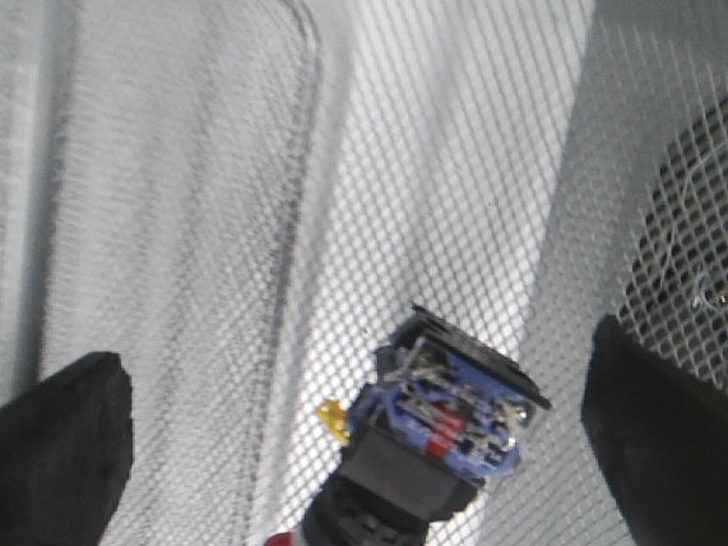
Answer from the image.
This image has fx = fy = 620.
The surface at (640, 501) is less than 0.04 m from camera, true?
no

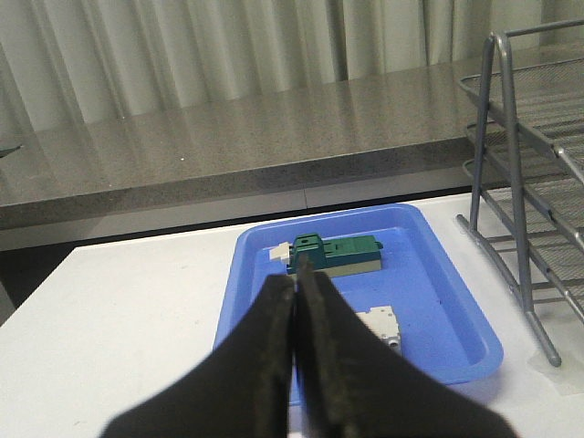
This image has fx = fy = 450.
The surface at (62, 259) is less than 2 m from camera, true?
yes

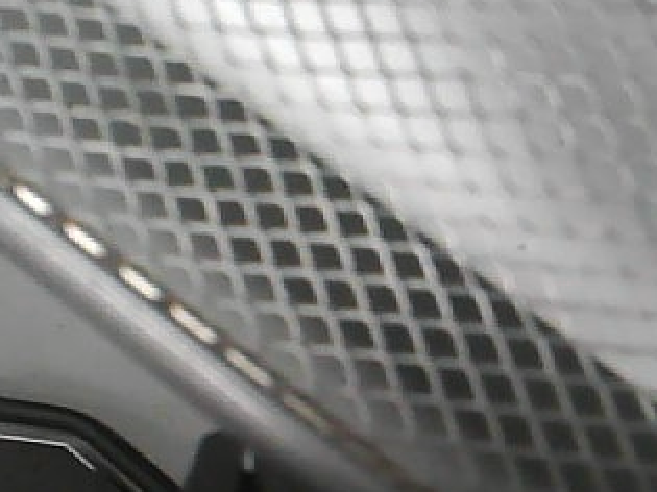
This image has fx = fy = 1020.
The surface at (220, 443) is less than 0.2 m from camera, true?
yes

